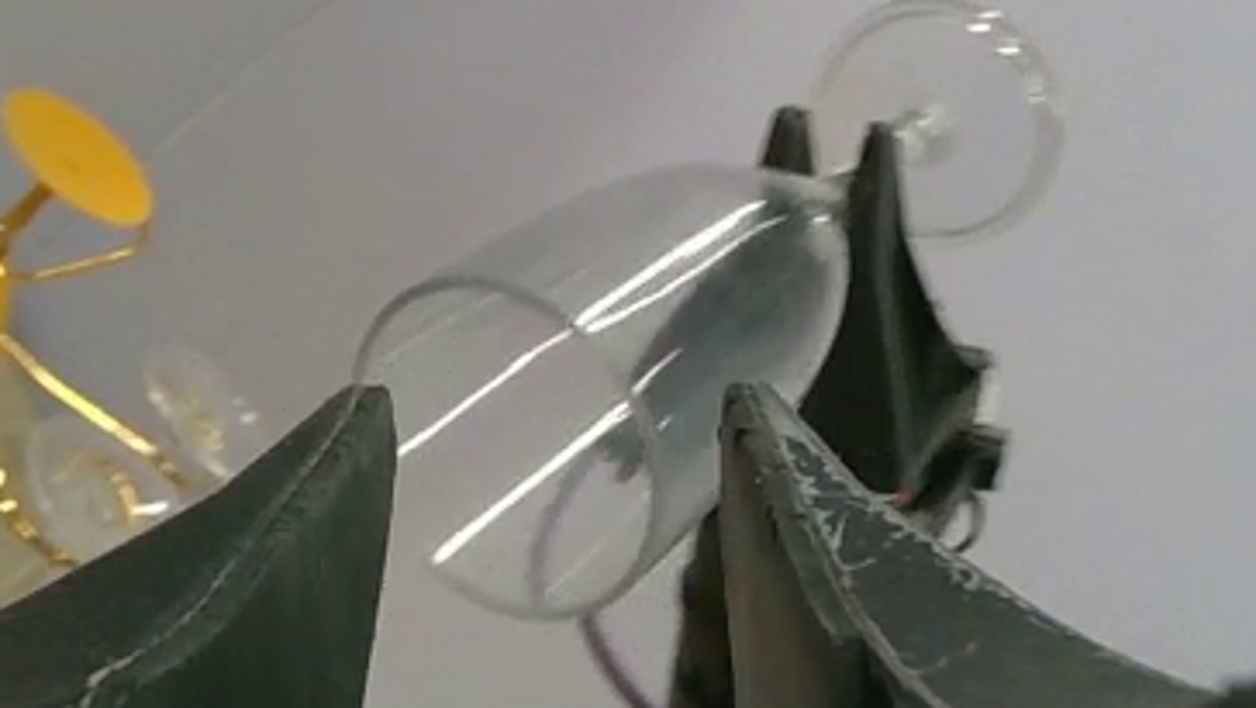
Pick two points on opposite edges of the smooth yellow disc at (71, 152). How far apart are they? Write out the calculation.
Actual span ~ 7.5 cm
Edges: (13, 94), (142, 224)
Apparent span = sqrt((142 - 13)**2 + (224 - 94)**2) = 183 px
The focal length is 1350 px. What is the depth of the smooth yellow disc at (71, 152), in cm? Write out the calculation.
Depth = focal length * actual span / apparent span = 1350 * 7.5 / 183 = 55.3 cm
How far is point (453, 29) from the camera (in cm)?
102.6
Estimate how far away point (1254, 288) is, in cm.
84.6
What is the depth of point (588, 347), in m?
0.20
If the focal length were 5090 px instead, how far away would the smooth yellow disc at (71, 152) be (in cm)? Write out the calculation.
Depth = focal length * actual span / apparent span = 5090 * 7.5 / 183 = 208.6 cm
